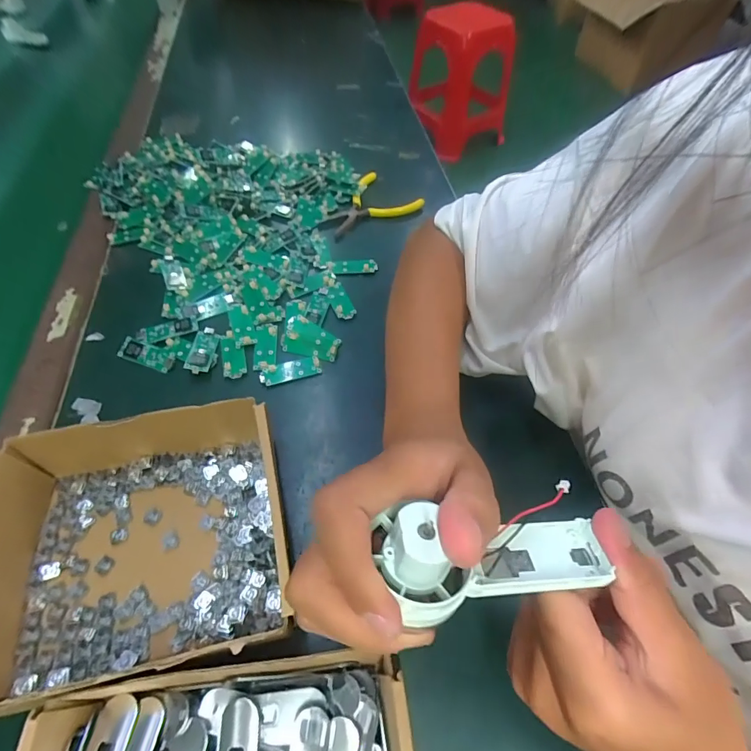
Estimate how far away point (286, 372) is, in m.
0.357
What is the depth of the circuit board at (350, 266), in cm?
44.3
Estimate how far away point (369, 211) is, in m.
0.493
